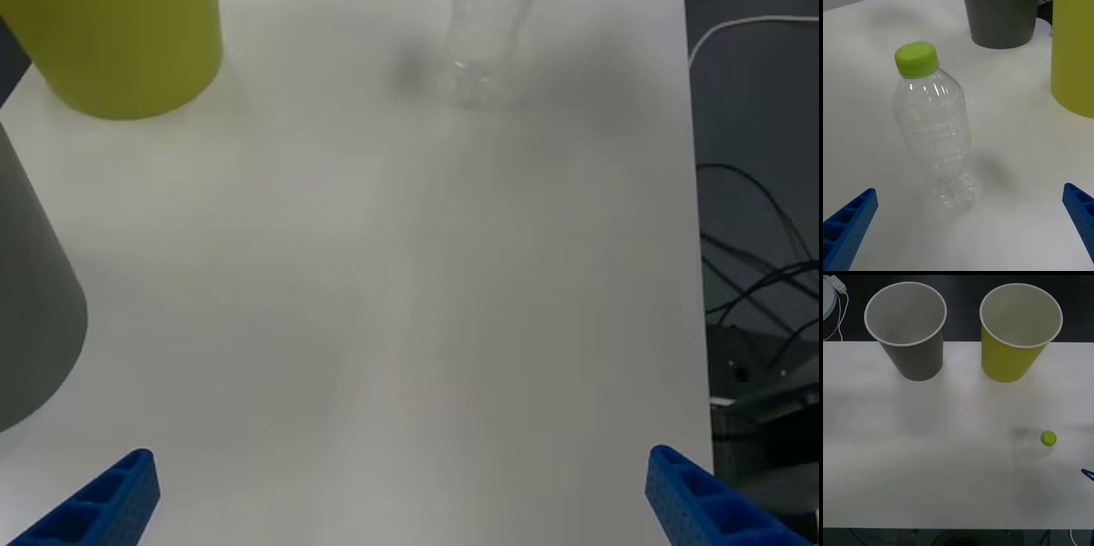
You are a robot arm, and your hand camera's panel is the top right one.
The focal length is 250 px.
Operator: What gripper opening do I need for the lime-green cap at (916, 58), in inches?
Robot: 1.2 in.
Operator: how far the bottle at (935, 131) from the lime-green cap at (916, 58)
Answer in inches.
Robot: 2.4 in.
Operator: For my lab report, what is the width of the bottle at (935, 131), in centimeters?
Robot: 6.2 cm.
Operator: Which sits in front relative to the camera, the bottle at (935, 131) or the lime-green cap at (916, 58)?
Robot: The lime-green cap.
